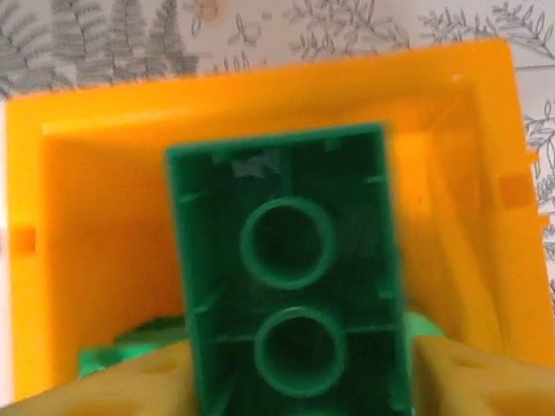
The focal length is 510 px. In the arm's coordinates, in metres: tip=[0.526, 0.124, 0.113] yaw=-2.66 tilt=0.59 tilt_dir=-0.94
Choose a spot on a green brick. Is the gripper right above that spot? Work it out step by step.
Green brick: pixel (295, 286)
Going straight down, the gripper lands at: (313, 361)
Error right in the image ≈ -0.002 m
Error up in the image ≈ 0.014 m
Image right, in the arm's axes = (cos(yaw), sin(yaw)) = (cos(-2.66), sin(-2.66)) = (-0.886, -0.463)
Image up, in the arm's axes = (-sin(yaw), cos(yaw)) = (0.463, -0.886)
Move = error right * image right + error up * image up = -0.002 * (-0.886, -0.463) + 0.014 * (0.463, -0.886) = (0.008, -0.011) m
New position = tip + move = (0.526, 0.124) + (0.008, -0.011) = (0.534, 0.113) m
Distance to move = sqrt(0.008^2 + (-0.011)^2) = 0.014 m
Lined up (within 0.02 m)? 0.014 < 0.02, so yes
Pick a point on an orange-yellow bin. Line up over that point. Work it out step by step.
Orange-yellow bin: pixel (82, 194)
Going straight down, the gripper lands at: (313, 361)
Error right in the image ≈ -0.062 m
Error up in the image ≈ 0.034 m
Image right, in the arm's axes = (cos(yaw), sin(yaw)) = (cos(-2.66), sin(-2.66)) = (-0.886, -0.463)
Image up, in the arm's axes = (-sin(yaw), cos(yaw)) = (0.463, -0.886)
Move = error right * image right + error up * image up = -0.062 * (-0.886, -0.463) + 0.034 * (0.463, -0.886) = (0.071, -0.001) m
New position = tip + move = (0.526, 0.124) + (0.071, -0.001) = (0.597, 0.123) m
Distance to move = sqrt(0.071^2 + (-0.001)^2) = 0.071 m
Lined up to begin with (within 0.02 m)? 0.071 >= 0.02, so no
